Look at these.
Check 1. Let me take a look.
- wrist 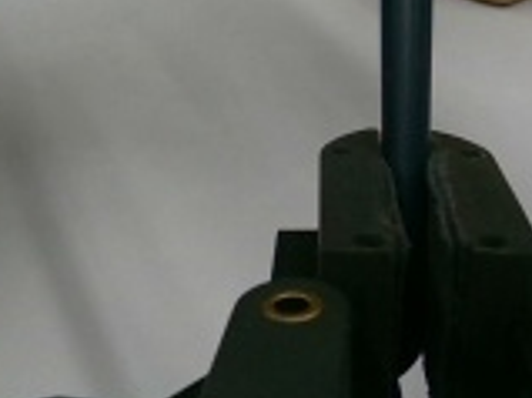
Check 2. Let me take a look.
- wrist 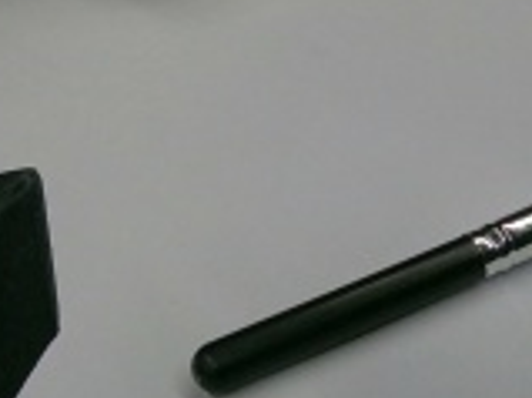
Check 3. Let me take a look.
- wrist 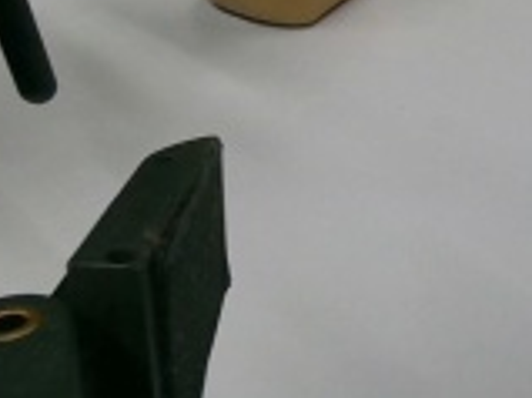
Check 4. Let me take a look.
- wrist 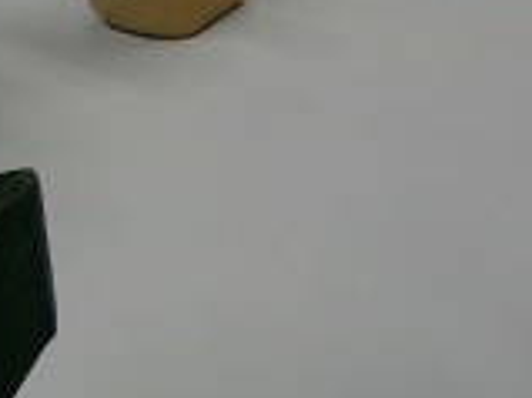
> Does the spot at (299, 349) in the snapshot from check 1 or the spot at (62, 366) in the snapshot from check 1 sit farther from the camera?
The spot at (62, 366) in the snapshot from check 1
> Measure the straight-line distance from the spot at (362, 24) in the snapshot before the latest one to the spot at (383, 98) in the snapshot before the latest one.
5.6 centimeters
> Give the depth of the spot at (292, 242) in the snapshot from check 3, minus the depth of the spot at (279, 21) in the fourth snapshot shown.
-12.5 centimeters
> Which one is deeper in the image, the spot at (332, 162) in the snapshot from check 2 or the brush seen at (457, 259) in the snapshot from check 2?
The spot at (332, 162) in the snapshot from check 2
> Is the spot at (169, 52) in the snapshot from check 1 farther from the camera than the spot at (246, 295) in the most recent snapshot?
Yes
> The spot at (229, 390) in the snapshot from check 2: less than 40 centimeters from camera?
Yes
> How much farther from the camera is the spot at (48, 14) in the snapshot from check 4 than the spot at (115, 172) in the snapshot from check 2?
17.0 centimeters
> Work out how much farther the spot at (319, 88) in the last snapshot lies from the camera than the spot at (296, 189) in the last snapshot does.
4.7 centimeters
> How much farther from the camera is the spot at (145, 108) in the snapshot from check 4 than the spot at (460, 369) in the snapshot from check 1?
23.5 centimeters
